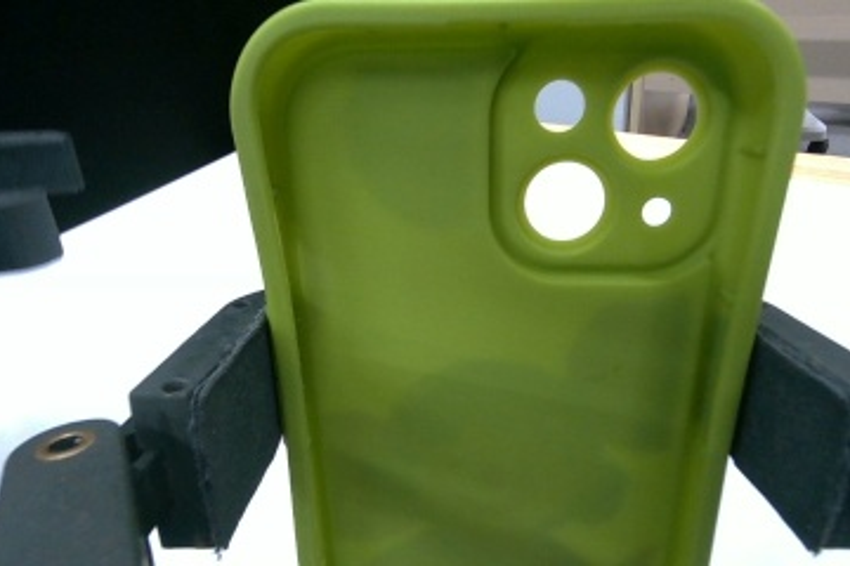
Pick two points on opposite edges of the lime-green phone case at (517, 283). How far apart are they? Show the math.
Real size ≈ 7.2 cm
Opposite edges: (265, 283), (763, 283)
Size in pixels = 763 − 265 = 498 px
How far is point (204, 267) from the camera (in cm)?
35.8
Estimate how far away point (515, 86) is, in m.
0.072
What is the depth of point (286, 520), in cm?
19.7
